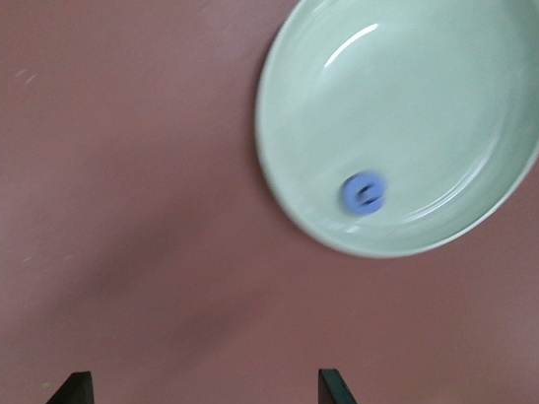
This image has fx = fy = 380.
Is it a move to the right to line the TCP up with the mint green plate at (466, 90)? yes
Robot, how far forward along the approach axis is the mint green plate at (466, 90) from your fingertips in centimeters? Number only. 11.7
